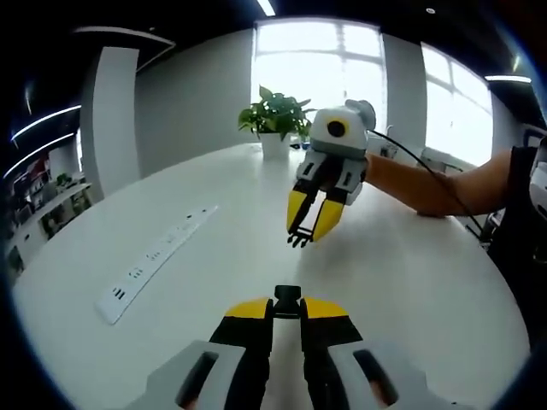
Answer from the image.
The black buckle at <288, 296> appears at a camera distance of 12.2 centimeters.
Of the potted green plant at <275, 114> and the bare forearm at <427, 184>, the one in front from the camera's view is the bare forearm.
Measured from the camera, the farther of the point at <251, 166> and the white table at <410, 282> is the point at <251, 166>.
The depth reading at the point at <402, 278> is 18.2 centimeters.
